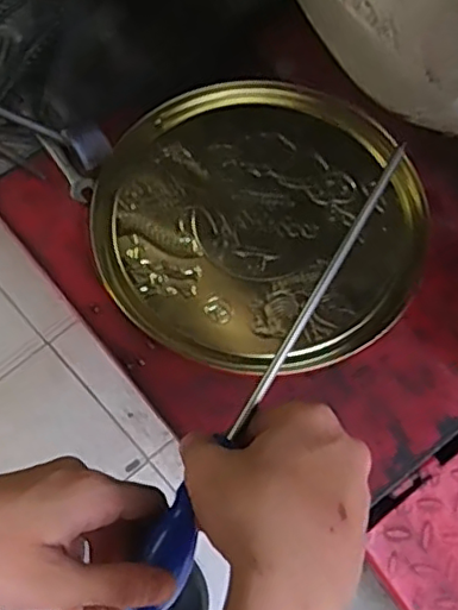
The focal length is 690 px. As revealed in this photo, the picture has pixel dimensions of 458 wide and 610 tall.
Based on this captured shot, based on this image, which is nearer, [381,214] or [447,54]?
[447,54]

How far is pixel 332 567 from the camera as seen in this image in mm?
251

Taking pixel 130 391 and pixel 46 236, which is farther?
pixel 130 391

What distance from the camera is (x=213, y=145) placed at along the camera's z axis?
0.599m

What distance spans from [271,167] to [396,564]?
0.371 metres

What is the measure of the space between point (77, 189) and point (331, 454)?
36.3cm

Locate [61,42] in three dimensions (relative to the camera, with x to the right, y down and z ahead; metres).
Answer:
(-0.151, -0.234, 0.634)

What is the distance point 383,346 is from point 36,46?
0.403 metres

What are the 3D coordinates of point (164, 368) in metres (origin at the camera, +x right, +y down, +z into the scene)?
(-0.048, 0.047, 0.515)

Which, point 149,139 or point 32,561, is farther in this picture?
point 149,139

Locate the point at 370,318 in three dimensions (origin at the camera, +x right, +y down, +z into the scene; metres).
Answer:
(0.106, 0.011, 0.532)

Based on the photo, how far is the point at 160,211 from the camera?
1.871 ft

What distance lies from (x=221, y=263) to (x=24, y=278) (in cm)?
41.2

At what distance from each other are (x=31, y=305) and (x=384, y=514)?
1.632 feet

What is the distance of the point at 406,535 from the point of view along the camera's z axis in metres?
0.632

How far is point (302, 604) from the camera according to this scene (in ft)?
0.772

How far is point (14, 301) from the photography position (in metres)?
0.868

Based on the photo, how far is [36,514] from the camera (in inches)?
11.46

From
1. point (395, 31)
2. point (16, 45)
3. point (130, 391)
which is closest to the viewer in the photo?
point (395, 31)

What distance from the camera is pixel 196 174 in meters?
0.584

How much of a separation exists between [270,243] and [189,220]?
68mm

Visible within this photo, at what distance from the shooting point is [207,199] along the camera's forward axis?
57.5 cm

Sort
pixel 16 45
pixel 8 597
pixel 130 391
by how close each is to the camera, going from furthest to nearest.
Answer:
pixel 130 391, pixel 16 45, pixel 8 597
